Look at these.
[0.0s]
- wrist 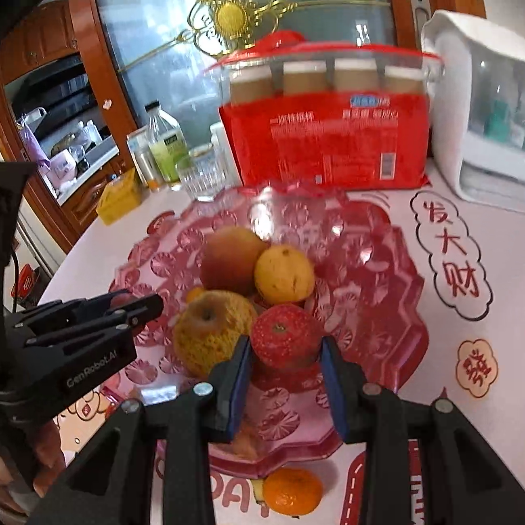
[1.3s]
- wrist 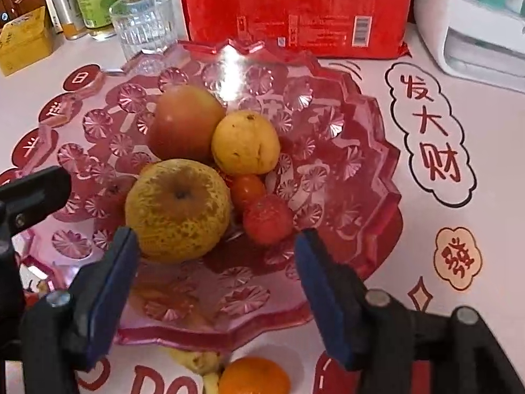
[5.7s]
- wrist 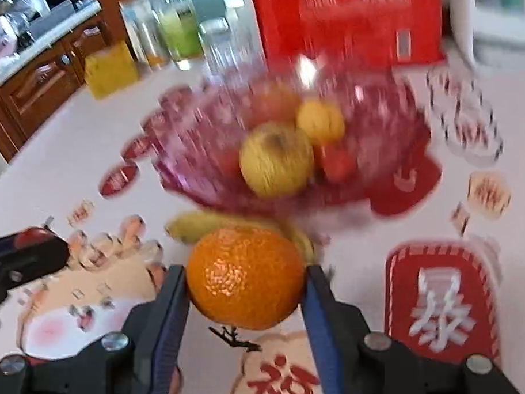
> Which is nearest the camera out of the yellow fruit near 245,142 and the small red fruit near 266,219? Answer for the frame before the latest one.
the small red fruit
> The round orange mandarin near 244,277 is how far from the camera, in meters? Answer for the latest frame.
0.11 m
